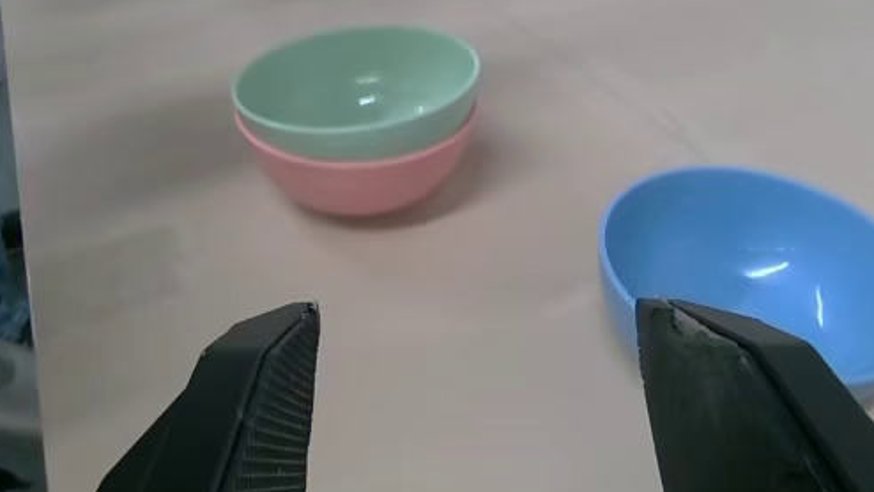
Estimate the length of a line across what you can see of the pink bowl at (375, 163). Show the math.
Actual size ≈ 9.7 cm
Edge pixels: (262, 166), (456, 162)
Size in the image = √((456 - 262)² + (166 - 162)²) = 194 px
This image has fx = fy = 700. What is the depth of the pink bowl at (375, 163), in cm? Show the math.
Distance = focal length · actual size / size in the image = 700 · 9.7 / 194 = 35.0 cm
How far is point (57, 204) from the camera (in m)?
0.390
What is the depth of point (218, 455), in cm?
6.4
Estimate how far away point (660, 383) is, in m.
0.093
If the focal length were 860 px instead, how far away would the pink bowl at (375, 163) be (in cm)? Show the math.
Distance = focal length · actual size / size in the image = 860 · 9.7 / 194 = 43.0 cm
